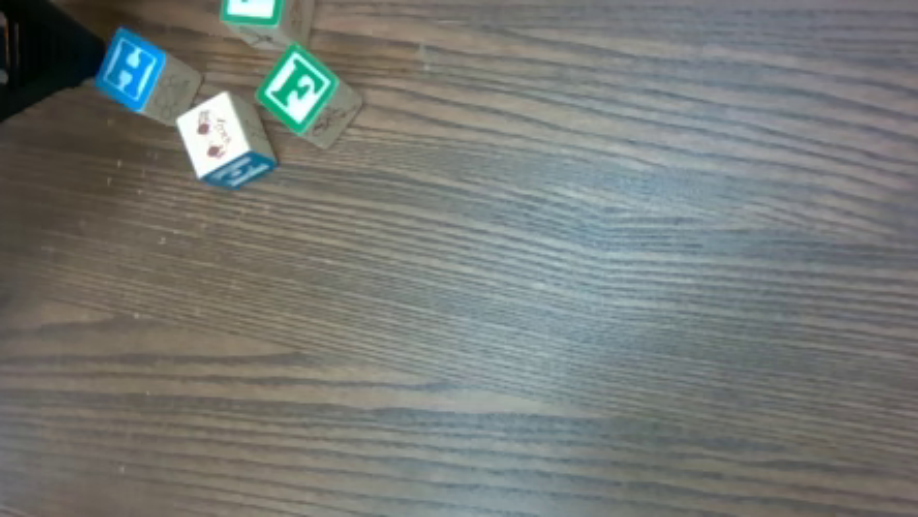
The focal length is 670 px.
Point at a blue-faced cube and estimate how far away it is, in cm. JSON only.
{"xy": [145, 79], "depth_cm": 30.3}
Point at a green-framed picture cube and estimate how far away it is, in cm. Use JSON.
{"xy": [307, 98], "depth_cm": 29.2}
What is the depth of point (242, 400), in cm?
34.1
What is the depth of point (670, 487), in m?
0.293
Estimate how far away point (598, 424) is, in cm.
29.9
